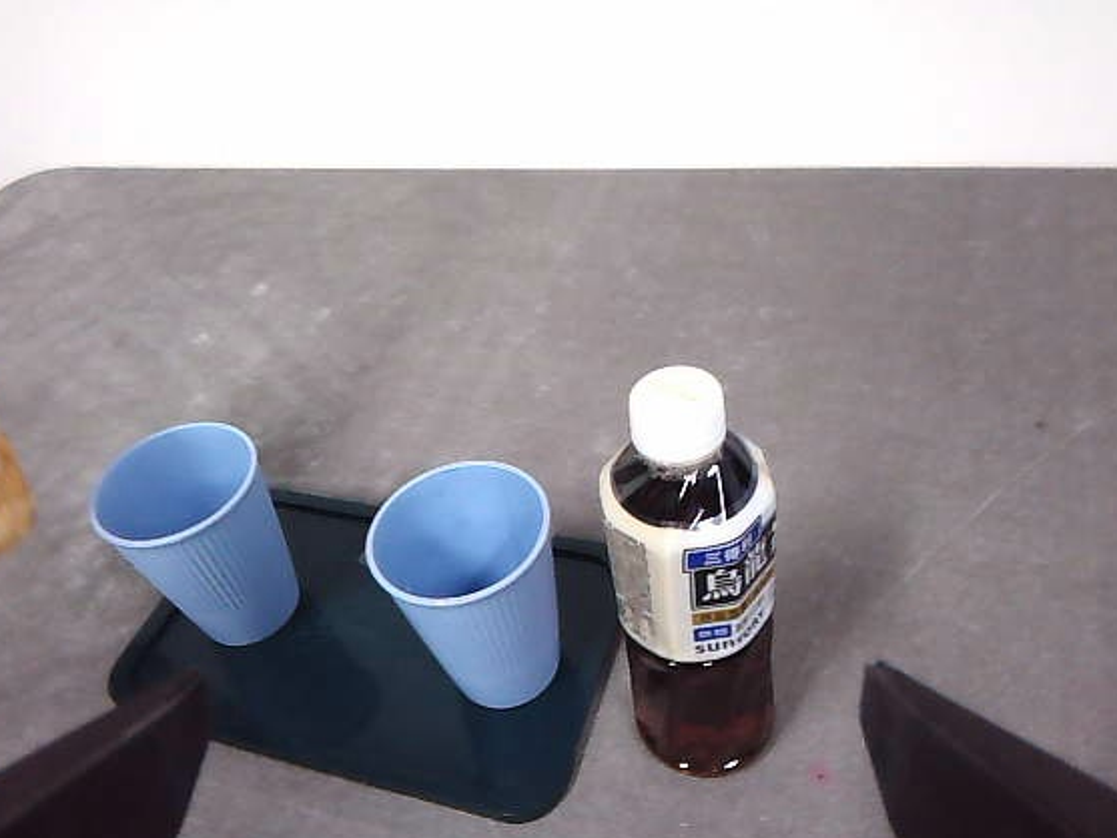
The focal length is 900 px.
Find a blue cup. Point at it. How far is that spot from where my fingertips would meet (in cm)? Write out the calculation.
Where the fingertips would meet: pixel (542, 695), depth ≈ 12.3 cm
Blue cup: pixel (183, 506), depth ≈ 49.1 cm
Forward = object depth - fingertip depth = 49.1 - 12.3 = 36.8 cm
Right of the fingertips ≈ -19.2 cm
Down from the fingertips ≈ -1.4 cm
Straight-line distance = √(forward² + right² + down²) = √(36.8² + (-19.2)² + (-1.4)²) = 41.5 cm
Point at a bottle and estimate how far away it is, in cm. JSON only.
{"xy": [686, 492], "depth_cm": 29.8}
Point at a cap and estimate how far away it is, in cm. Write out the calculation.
Position in the image: (676, 401)
Opposite edges: (676, 365), (676, 464)
Size in pixels = 464 - 365 = 99 px
Real size ≈ 3.3 cm
Depth = focal length × real size / size in pixels = 900 × 3.3 / 99 = 30.0 cm
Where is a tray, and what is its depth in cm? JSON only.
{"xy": [343, 692], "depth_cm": 47.4}
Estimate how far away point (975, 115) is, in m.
0.687
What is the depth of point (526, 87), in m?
0.779
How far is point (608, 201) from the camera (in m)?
0.768
